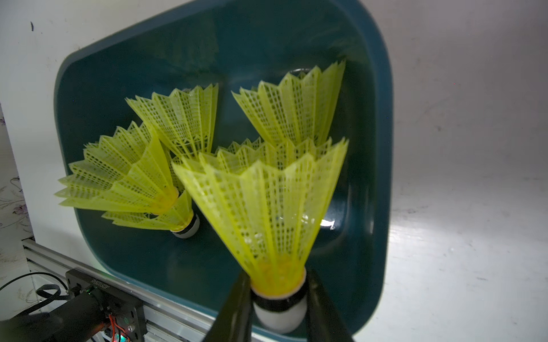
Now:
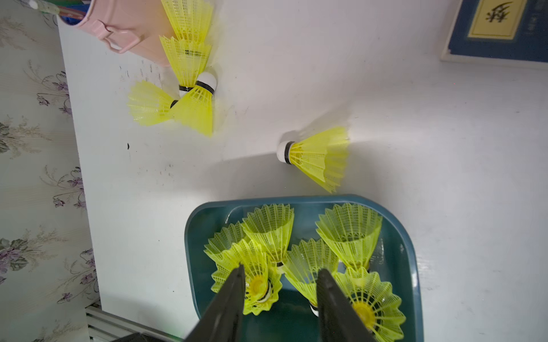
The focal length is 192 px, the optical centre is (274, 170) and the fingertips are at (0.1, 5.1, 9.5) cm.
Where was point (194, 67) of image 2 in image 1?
out of view
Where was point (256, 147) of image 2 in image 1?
out of view
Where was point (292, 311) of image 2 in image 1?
[216, 242]
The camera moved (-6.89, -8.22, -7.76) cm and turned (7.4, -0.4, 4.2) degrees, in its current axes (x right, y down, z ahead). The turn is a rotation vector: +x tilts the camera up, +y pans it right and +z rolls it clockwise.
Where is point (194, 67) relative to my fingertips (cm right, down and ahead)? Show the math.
In image 1: out of view, so can't triangulate
Estimated depth ~ 25.7 cm
Right of the camera ~ -10.7 cm
Down from the camera ~ -12.9 cm
From the fingertips = (right, down, depth) - fingertips = (-10.7, -12.9, 25.7) - (0.1, 5.1, 9.5) = (-10.8, -18.0, 16.2) cm
Between the fingers? no
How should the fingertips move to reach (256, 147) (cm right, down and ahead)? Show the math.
In image 1: out of view, so can't triangulate
Estimated depth ~ 26.0 cm
Right of the camera ~ -2.4 cm
Down from the camera ~ -2.9 cm
From the fingertips = (right, down, depth) - fingertips = (-2.4, -2.9, 26.0) - (0.1, 5.1, 9.5) = (-2.5, -8.0, 16.5) cm
Between the fingers? no
